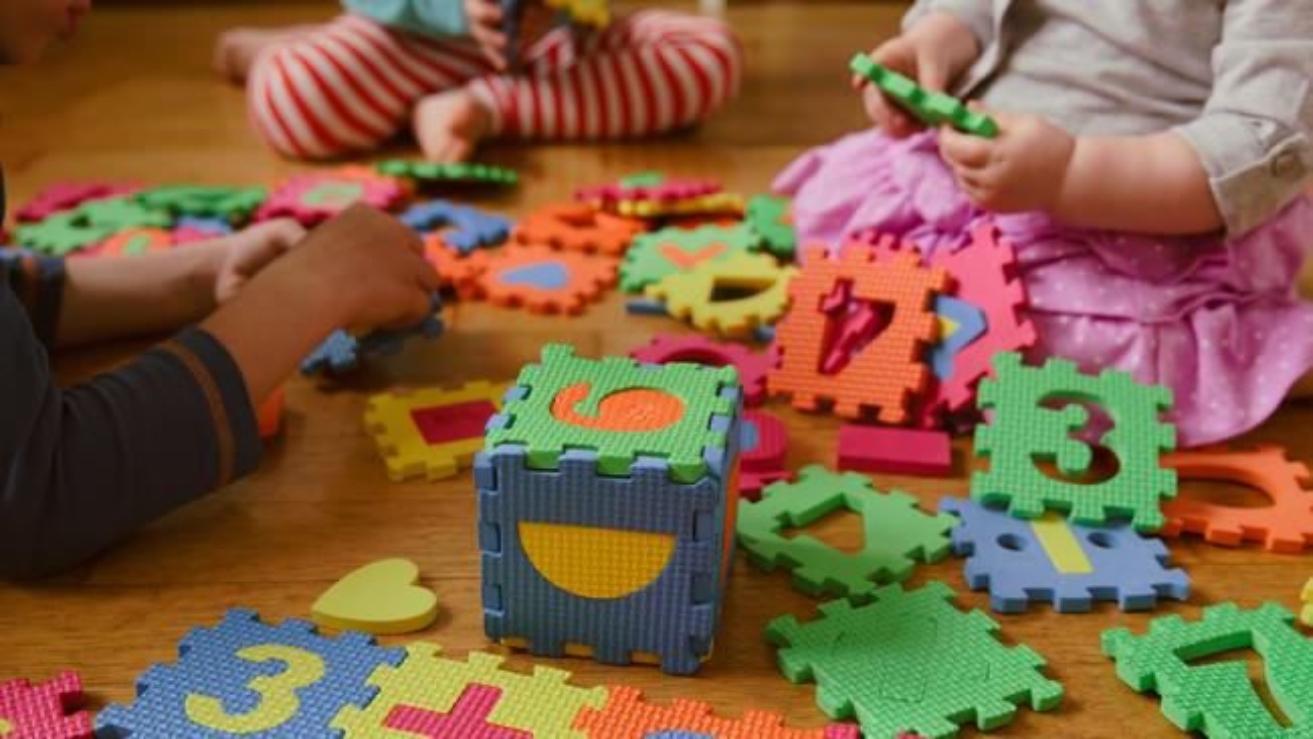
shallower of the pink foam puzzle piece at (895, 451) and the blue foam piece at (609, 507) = blue foam piece
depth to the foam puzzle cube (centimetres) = 99.4
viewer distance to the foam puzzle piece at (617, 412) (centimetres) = 102.4
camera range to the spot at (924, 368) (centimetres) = 126.4
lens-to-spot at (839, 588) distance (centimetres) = 109.0
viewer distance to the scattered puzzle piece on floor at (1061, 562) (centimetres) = 111.5
